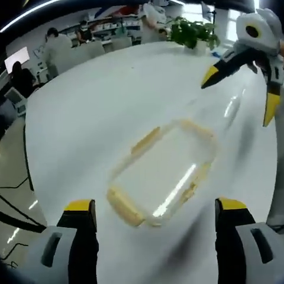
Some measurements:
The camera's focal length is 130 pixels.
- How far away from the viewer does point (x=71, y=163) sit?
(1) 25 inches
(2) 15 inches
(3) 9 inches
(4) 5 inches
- (3) 9 inches
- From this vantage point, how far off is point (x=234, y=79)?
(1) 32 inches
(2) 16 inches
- (2) 16 inches
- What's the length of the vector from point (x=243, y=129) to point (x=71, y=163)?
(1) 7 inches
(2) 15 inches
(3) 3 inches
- (2) 15 inches
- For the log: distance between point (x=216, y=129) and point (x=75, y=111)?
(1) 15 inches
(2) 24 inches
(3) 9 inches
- (1) 15 inches
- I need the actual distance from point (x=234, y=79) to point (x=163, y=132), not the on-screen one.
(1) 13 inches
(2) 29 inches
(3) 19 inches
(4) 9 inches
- (3) 19 inches
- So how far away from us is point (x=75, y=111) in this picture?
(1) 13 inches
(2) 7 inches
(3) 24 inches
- (1) 13 inches
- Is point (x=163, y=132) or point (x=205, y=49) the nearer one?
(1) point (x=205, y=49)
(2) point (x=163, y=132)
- (2) point (x=163, y=132)
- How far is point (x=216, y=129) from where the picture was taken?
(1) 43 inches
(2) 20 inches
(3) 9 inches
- (3) 9 inches
